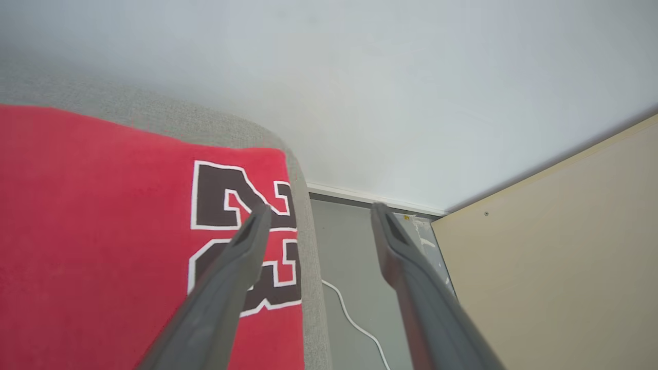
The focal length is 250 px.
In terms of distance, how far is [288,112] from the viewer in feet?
1.452

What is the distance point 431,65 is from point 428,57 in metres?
0.015

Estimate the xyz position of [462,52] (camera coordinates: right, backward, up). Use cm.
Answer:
(20.8, -38.9, 23.8)

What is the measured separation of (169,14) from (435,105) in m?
0.429

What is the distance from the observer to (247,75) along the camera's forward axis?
0.379 meters

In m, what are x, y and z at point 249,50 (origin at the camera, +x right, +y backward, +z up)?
(-0.111, -0.350, 0.214)

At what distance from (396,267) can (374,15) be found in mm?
373

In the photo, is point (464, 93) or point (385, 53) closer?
point (385, 53)

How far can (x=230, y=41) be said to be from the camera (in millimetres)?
336

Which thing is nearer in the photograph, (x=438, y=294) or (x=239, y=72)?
(x=438, y=294)

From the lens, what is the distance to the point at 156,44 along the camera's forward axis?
1.066 ft

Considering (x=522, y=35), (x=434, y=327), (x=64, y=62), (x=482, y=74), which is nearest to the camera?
(x=434, y=327)

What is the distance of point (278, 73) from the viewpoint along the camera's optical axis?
38.4cm

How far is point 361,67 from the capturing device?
0.392 meters

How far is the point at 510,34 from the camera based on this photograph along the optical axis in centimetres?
36.9

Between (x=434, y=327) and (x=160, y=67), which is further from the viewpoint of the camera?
(x=160, y=67)

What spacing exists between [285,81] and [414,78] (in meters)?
0.212

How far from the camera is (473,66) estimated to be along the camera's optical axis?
41.0 centimetres

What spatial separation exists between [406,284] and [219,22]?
38.7cm

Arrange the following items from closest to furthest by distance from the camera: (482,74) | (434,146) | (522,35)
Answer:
(522,35), (482,74), (434,146)

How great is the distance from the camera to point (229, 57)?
0.354m

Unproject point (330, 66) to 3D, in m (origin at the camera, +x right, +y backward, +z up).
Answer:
(0.001, -0.385, 0.211)

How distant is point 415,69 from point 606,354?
654 millimetres
